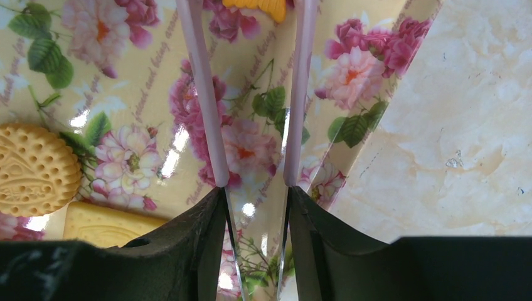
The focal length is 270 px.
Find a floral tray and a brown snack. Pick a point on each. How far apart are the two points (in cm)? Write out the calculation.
Floral tray: pixel (96, 81), depth ≈ 13.1 cm
Brown snack: pixel (39, 165), depth ≈ 12.8 cm
Offset across the image ≈ 4.8 cm
Depth offset = 13.1 - 12.8 = 0.3 cm
Straight-line distance = √(offset across the image² + depth offset²) = √(4.8² + 0.3²) = 4.8 cm
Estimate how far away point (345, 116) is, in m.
0.150
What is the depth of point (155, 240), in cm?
7.4
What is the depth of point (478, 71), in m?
0.154
